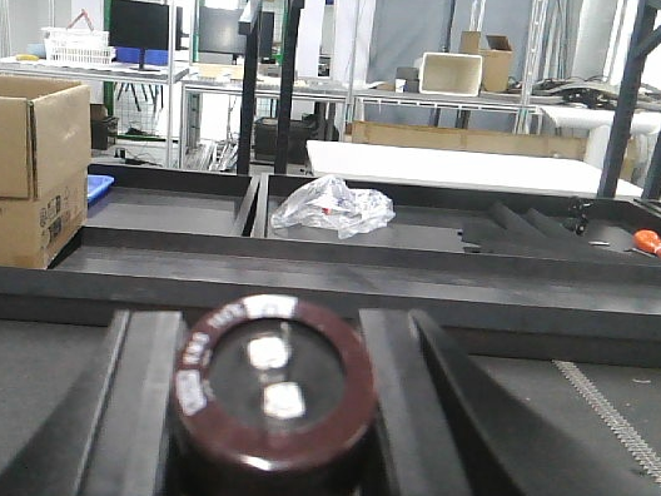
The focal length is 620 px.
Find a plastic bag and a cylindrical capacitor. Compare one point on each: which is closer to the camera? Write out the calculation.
Plastic bag: pixel (324, 204), depth ≈ 161.4 cm
Cylindrical capacitor: pixel (274, 396), depth ≈ 8.3 cm
Comparison: 8.3 < 161.4
Closer: cylindrical capacitor
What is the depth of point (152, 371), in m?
0.092
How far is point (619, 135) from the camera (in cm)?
188.5
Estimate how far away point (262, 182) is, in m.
1.776
